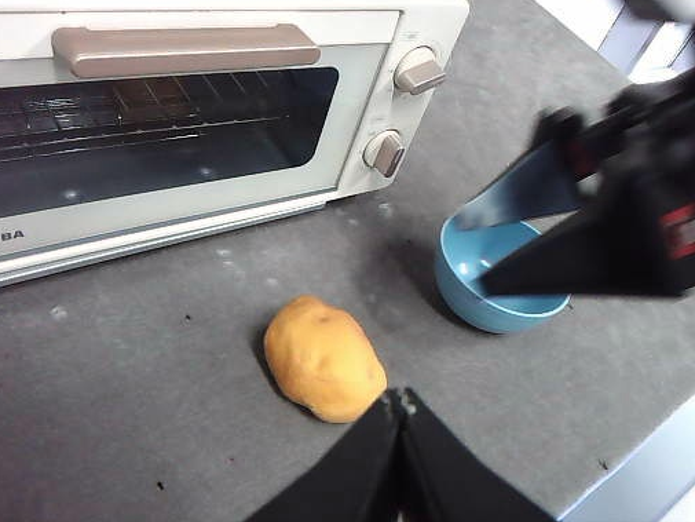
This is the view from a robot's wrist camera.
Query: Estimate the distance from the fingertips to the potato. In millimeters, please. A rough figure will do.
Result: 282 mm
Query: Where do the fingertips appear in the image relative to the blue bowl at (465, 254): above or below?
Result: Below
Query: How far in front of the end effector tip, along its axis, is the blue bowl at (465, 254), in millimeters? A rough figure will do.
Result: 430 mm
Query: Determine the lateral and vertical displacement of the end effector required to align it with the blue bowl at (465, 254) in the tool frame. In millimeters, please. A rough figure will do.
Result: Right by 60 mm, down by 101 mm
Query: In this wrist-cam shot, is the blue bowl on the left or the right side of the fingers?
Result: Right
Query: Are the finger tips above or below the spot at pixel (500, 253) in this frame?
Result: Below
